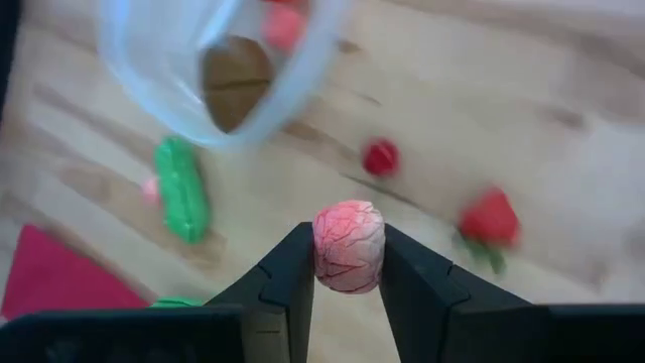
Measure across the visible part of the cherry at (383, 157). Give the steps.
Actual span ≈ 2.3 cm
Edges: (363, 154), (398, 160)
Span in pixels = √((398 - 363)² + (160 - 154)²) = 36 px
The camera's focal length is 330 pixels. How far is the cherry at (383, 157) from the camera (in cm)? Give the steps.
Depth = focal length · actual span / span in pixels = 330 · 2.3 / 36 = 21.1 cm
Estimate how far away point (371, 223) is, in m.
0.093
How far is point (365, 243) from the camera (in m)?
0.090
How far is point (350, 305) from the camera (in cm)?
23.7
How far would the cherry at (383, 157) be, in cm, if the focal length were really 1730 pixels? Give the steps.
Depth = focal length · actual span / span in pixels = 1730 · 2.3 / 36 = 110.5 cm
